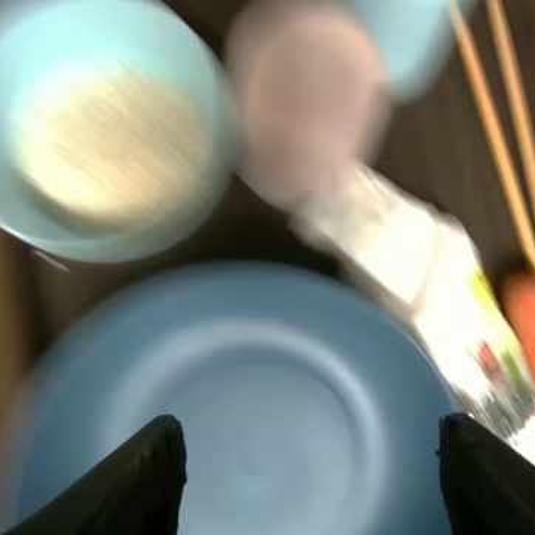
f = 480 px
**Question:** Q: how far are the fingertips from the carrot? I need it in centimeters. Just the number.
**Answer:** 19.0

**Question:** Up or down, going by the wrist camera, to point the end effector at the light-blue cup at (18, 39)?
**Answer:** up

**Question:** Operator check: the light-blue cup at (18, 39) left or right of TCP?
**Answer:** left

